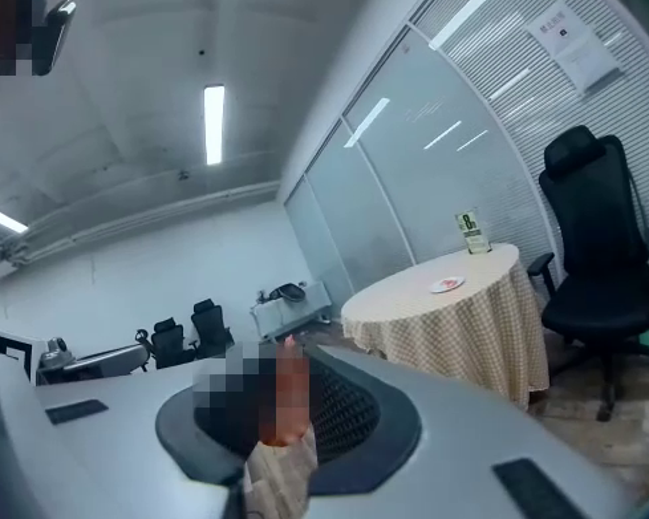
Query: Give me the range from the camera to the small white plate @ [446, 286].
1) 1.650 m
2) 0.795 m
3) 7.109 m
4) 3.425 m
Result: 2) 0.795 m
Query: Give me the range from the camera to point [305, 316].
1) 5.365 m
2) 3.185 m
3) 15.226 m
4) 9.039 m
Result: 2) 3.185 m
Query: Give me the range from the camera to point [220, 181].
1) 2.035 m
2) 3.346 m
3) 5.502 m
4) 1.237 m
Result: 2) 3.346 m
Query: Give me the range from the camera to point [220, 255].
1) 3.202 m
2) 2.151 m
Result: 1) 3.202 m
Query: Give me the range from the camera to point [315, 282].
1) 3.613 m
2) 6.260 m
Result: 1) 3.613 m
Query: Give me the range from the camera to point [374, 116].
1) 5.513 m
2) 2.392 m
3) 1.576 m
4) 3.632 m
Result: 3) 1.576 m
